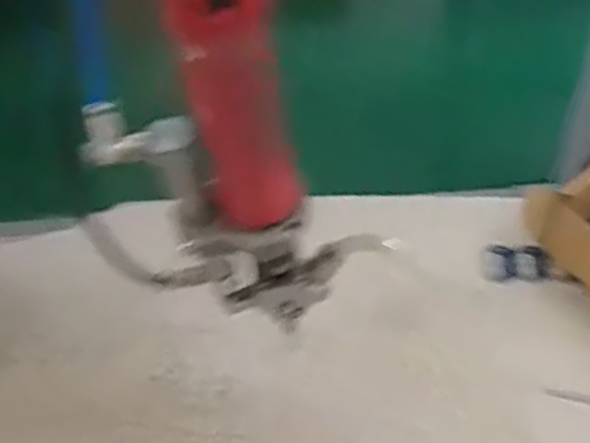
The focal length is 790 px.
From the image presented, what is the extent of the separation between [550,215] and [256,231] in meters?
0.27

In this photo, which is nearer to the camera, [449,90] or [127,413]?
[127,413]

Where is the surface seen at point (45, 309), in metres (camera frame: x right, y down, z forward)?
(-0.174, 0.062, 0.562)

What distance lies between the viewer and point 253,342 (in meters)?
0.51

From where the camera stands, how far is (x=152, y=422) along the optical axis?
1.628 feet

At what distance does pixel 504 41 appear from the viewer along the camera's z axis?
101.1 centimetres

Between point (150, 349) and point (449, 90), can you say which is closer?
point (150, 349)

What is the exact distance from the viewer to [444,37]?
1001mm

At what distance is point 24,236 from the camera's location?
1.935 ft

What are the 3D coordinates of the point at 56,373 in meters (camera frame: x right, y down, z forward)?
(-0.160, 0.104, 0.539)

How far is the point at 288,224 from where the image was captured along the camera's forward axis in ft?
1.06

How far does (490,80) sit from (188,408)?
2.301 feet

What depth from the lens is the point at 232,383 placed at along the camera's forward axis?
1.634 ft

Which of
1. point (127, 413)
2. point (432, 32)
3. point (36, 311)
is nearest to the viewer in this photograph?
point (127, 413)

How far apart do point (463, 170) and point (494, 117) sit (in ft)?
0.28

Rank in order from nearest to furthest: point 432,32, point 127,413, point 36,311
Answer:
point 127,413, point 36,311, point 432,32

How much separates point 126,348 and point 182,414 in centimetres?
7.0

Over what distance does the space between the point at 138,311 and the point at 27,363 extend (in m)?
0.08

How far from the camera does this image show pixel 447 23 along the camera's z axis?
39.08 inches

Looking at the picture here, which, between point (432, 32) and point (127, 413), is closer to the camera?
point (127, 413)

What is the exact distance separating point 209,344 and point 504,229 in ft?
0.73

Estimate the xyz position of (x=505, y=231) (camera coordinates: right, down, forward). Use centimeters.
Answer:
(15.1, 0.8, 55.8)

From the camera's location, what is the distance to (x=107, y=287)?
567 millimetres
